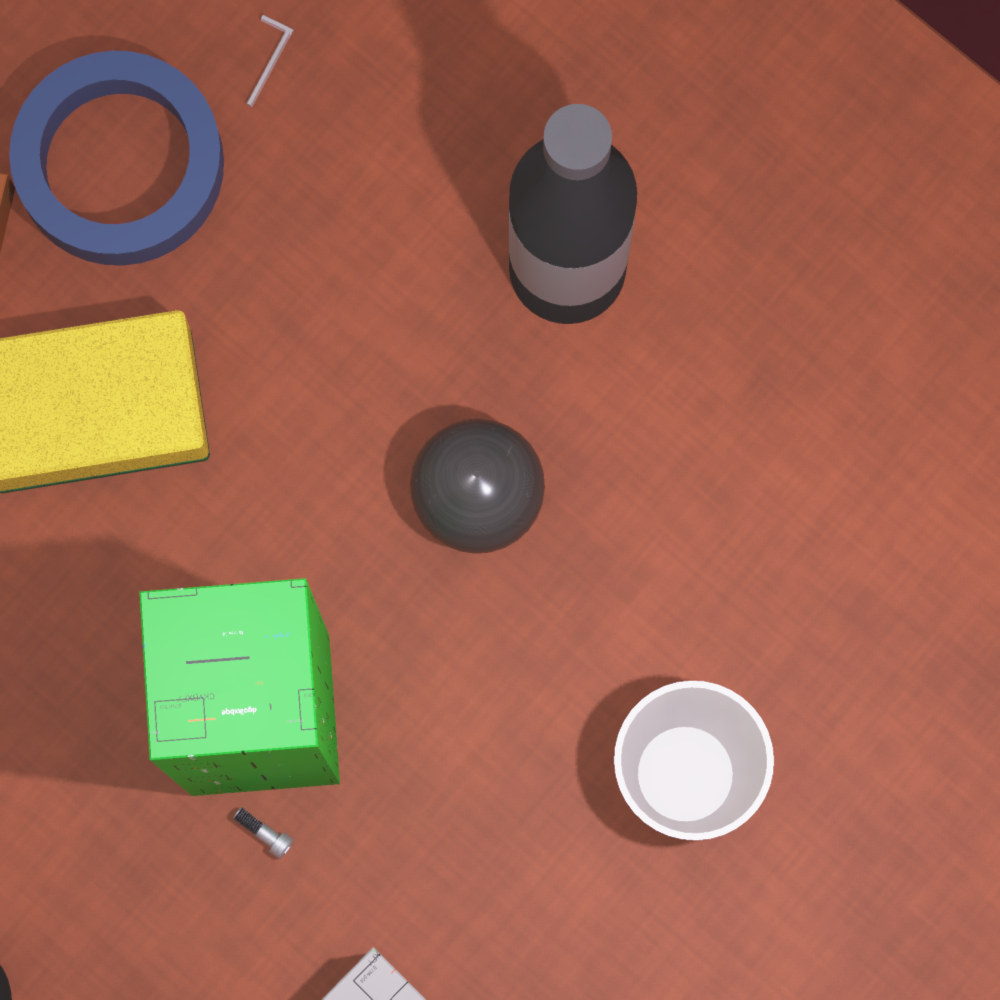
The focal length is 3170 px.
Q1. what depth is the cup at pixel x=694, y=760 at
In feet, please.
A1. 5.1 ft

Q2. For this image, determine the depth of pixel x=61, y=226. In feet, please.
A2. 5.2 ft

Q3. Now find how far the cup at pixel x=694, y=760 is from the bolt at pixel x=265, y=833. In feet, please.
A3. 0.7 ft

